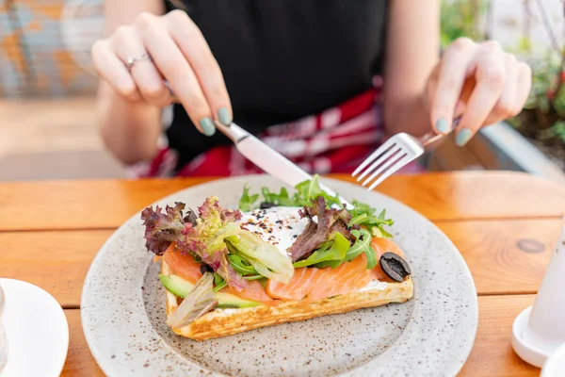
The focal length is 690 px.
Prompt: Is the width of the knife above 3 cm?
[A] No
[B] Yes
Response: A

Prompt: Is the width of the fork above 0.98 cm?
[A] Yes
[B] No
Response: A

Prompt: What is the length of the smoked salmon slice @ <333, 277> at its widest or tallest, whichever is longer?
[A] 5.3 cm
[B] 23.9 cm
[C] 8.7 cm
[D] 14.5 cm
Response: C

